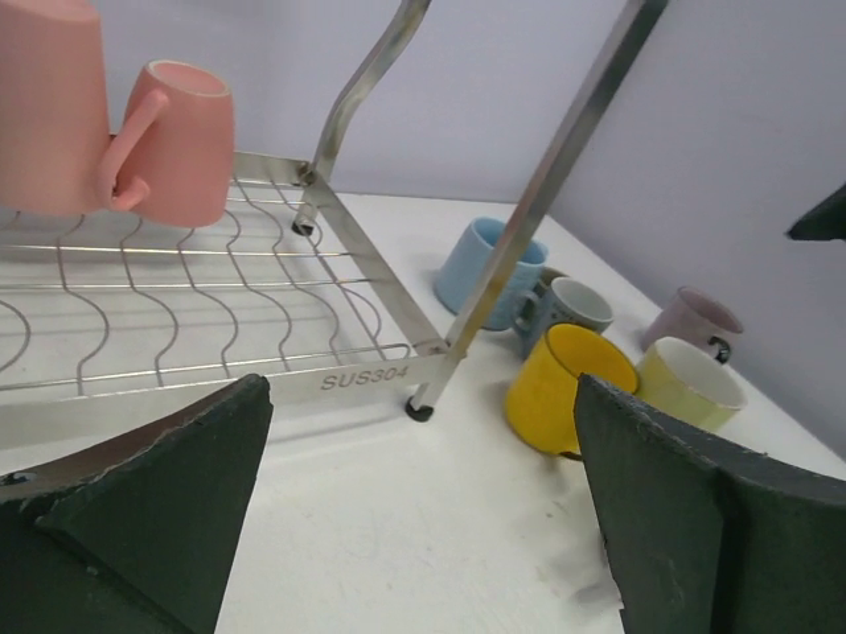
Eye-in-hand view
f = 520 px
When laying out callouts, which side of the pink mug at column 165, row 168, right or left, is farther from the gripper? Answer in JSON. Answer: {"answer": "left"}
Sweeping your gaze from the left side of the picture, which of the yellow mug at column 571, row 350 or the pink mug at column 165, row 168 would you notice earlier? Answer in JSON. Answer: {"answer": "the pink mug"}
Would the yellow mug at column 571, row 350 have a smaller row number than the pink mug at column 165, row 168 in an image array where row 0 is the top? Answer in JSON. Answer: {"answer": "no"}
